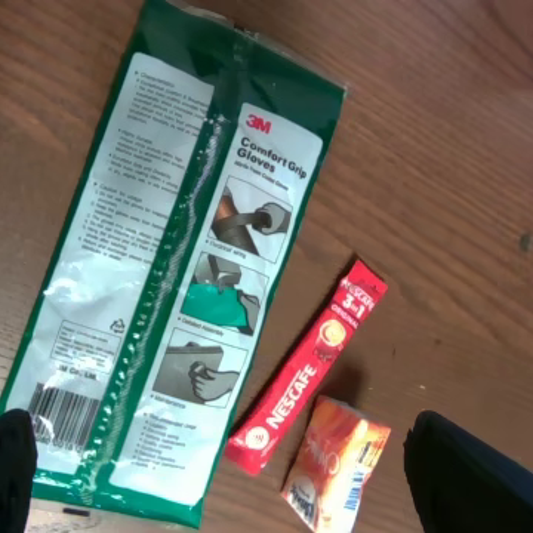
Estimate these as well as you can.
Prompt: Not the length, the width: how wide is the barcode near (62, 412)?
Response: Roughly 0.035 metres.

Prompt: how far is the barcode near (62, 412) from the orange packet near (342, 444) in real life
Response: 0.163 metres

